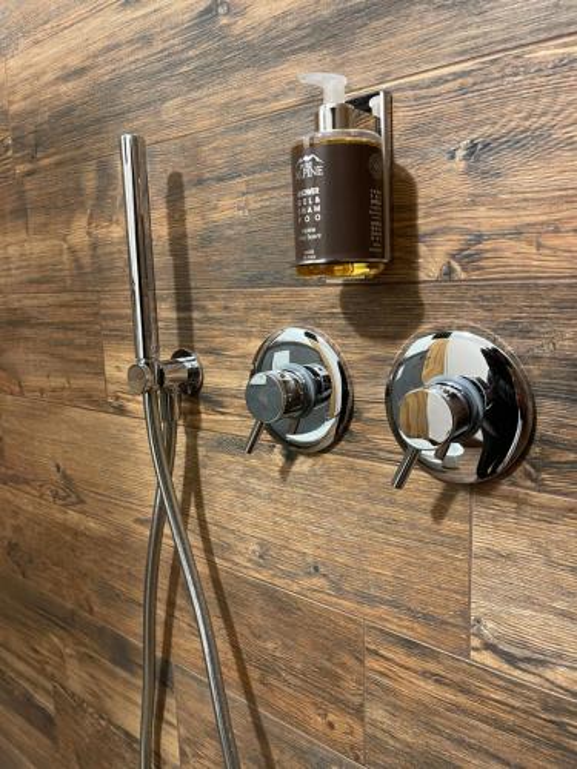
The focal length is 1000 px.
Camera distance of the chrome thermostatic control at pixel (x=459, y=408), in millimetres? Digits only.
786
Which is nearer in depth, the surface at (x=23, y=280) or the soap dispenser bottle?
soap dispenser bottle
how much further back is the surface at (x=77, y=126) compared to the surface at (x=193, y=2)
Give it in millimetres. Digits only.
165
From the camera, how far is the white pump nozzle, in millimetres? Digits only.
829
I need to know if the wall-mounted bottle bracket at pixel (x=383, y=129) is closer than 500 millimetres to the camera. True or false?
False.
